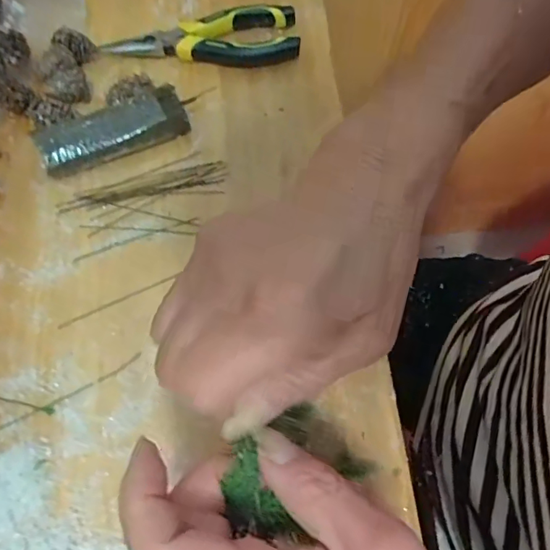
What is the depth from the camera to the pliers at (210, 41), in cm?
37.8
